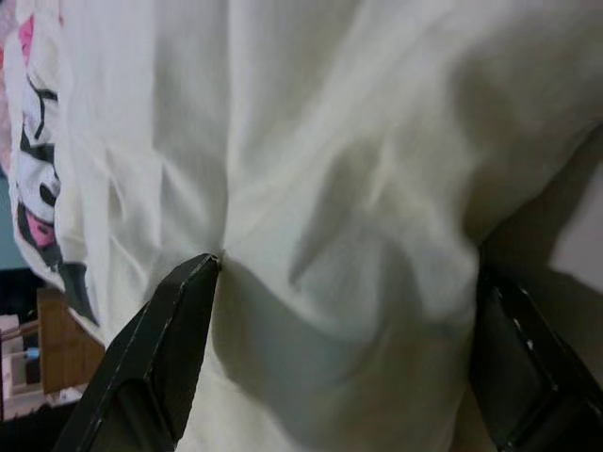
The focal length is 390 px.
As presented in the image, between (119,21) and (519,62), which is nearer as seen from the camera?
(519,62)

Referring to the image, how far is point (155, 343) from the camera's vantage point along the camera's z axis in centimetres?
7.1

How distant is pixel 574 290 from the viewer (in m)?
0.082

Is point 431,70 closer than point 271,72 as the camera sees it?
Yes

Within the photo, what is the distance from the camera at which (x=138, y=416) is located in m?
0.069

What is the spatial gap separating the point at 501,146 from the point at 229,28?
64mm

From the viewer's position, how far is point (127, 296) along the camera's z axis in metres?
0.140

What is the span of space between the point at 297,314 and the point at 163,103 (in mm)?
67

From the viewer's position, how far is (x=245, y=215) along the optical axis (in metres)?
0.102

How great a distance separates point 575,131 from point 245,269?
74mm

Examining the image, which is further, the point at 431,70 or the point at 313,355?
the point at 313,355

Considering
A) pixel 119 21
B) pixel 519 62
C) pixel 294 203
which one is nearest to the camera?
pixel 519 62

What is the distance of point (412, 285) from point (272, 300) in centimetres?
3.1

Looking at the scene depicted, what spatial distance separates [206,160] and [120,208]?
0.044 metres

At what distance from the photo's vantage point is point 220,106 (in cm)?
10.0

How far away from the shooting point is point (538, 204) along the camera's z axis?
81mm

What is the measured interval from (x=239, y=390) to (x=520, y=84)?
0.095m

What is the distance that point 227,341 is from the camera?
0.343ft

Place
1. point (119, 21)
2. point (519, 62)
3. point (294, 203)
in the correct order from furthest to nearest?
1. point (119, 21)
2. point (294, 203)
3. point (519, 62)

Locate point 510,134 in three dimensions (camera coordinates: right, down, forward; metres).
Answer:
(0.036, -0.016, 0.067)

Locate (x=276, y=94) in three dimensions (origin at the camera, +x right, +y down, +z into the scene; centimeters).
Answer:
(-0.6, -3.0, 8.7)

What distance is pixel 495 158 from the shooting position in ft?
0.227

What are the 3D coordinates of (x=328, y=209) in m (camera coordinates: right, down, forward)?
(0.005, -0.003, 0.077)
